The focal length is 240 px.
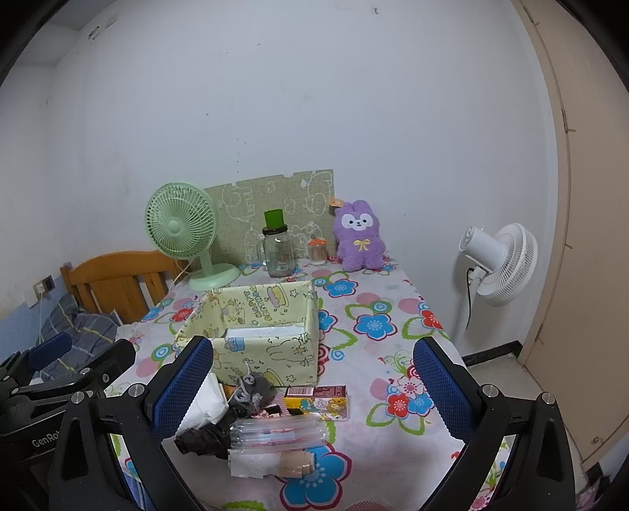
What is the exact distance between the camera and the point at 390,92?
594 mm

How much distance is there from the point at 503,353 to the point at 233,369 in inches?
58.24

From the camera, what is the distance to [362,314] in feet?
1.559

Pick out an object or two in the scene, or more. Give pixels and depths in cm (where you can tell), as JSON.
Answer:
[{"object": "small printed carton", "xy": [317, 402], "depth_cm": 24.8}, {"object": "clear plastic packet", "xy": [275, 432]}, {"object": "white floor fan", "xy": [499, 267], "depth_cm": 59.4}]

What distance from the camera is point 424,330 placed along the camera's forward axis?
1.305ft

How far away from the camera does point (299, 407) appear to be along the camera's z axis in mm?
256

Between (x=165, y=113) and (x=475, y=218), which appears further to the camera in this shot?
(x=475, y=218)

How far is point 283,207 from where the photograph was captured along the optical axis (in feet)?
2.483

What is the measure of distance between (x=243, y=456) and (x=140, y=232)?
2.982 feet

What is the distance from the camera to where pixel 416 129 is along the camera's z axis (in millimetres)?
641

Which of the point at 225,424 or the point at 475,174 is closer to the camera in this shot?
the point at 225,424

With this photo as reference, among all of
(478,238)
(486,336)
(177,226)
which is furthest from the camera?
(486,336)

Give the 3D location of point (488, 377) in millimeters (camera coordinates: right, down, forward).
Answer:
(955, 586, 958)

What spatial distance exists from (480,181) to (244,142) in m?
0.838

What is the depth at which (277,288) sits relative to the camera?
0.421 m

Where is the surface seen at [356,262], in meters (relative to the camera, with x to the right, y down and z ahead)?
(0.120, -0.020, 0.658)

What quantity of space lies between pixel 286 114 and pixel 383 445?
2.689 feet

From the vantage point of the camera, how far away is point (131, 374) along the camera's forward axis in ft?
1.117
